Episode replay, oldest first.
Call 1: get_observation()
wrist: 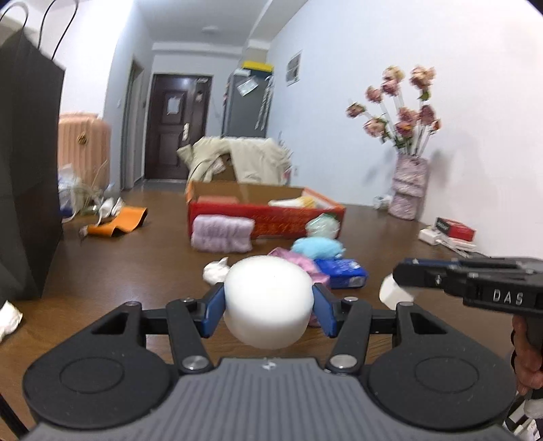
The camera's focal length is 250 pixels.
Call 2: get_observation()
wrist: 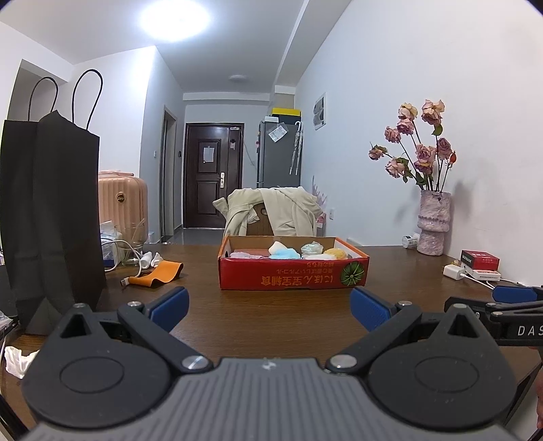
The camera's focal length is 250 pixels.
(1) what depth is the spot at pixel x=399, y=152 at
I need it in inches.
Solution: 44.9
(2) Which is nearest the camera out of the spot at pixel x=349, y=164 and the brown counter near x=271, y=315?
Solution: brown counter near x=271, y=315
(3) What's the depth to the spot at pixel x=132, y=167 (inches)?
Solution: 101.2
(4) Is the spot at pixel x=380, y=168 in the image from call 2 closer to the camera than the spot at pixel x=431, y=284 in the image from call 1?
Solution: No
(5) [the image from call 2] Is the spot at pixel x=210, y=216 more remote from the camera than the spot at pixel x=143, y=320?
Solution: Yes
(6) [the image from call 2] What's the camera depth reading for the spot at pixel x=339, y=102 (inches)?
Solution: 74.6
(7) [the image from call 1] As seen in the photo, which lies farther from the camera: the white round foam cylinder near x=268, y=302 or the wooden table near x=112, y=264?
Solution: wooden table
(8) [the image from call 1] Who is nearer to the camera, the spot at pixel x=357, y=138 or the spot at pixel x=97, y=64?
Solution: spot at pixel x=357, y=138
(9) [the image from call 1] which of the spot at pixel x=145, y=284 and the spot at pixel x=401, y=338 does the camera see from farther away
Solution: spot at pixel x=145, y=284
